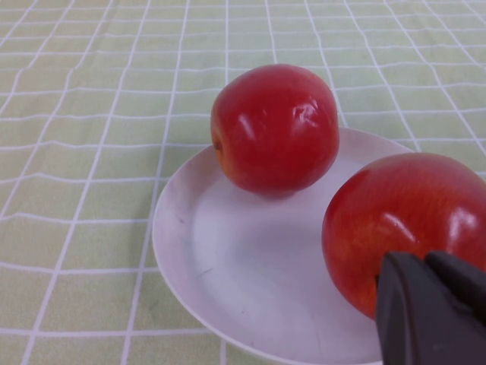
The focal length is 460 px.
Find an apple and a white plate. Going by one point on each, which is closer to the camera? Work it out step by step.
Apple: at (276, 128), depth ≈ 24.5 cm
White plate: at (238, 254), depth ≈ 27.1 cm
Compare the depths: 24.5 < 27.1
Closer: apple
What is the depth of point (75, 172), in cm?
33.3
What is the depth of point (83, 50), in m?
0.477
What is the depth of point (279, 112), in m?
0.245
